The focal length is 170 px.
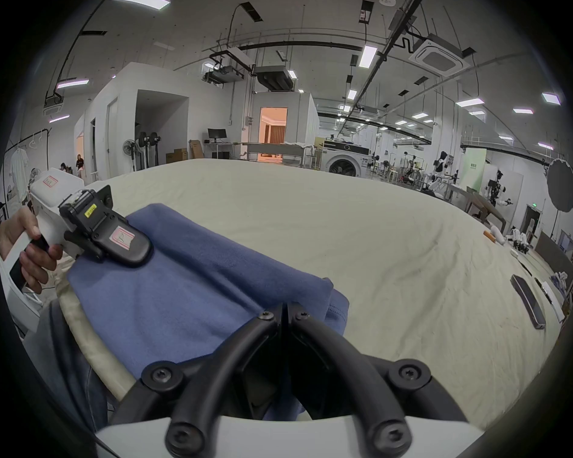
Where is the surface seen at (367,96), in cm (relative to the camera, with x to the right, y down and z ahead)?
(395.5, -650.9, 621.6)

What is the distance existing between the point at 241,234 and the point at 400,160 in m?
8.814

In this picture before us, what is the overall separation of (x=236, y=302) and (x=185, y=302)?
43mm

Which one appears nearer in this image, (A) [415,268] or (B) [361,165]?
(A) [415,268]

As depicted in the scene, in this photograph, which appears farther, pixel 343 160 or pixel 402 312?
pixel 343 160

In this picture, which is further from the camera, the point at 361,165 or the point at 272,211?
the point at 361,165

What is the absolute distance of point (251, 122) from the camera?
6285mm

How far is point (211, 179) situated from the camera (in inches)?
21.42

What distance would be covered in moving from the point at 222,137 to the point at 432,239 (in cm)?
667.9

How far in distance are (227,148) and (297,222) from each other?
22.763 feet

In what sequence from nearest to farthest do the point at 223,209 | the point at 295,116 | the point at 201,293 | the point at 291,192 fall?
the point at 201,293
the point at 223,209
the point at 291,192
the point at 295,116

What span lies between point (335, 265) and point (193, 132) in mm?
6293

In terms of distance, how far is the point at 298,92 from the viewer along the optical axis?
552.3cm

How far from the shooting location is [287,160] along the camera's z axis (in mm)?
6620

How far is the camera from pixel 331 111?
23.332 ft

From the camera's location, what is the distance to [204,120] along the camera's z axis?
15.856 feet

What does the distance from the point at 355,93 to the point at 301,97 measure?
2.383m

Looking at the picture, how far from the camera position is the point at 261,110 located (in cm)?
606.2

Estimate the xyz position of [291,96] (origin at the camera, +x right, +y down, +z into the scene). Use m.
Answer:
(0.169, -5.338, 5.641)

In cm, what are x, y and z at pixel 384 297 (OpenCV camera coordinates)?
(10.4, 7.2, 15.5)

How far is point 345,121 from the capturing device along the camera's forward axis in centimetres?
684.7

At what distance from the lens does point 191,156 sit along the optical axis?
4.836 metres

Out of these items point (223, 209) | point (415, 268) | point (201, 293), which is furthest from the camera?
point (223, 209)
